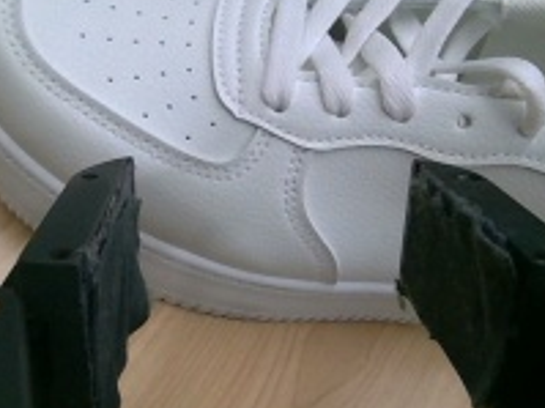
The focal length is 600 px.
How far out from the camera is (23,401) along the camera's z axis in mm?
55

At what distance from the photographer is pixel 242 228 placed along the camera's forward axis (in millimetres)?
165

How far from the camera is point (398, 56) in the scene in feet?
0.538

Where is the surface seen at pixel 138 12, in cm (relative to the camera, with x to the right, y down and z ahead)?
(-3.7, -5.3, 16.1)

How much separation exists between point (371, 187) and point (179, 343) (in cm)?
7.7

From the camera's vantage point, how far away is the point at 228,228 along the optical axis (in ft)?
0.541

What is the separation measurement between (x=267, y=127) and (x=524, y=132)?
2.65 inches

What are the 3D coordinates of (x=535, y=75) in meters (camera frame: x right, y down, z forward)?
(0.066, -0.033, 0.158)

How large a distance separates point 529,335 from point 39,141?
122 millimetres

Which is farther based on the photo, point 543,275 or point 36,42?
point 36,42

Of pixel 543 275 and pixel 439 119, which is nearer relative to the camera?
pixel 543 275

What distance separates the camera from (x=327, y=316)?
0.648ft

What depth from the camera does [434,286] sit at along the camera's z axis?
9.9 cm

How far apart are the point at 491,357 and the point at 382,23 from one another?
0.379 feet

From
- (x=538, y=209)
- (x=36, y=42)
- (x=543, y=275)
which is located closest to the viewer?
(x=543, y=275)

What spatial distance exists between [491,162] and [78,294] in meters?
0.127

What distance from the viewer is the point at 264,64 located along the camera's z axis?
16.1cm

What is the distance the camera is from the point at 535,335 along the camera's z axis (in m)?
0.078

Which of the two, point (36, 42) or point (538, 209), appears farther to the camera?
point (538, 209)

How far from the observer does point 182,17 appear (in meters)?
0.164

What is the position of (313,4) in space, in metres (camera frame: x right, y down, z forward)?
(0.011, -0.058, 0.173)

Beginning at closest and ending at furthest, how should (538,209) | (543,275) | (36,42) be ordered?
(543,275)
(36,42)
(538,209)
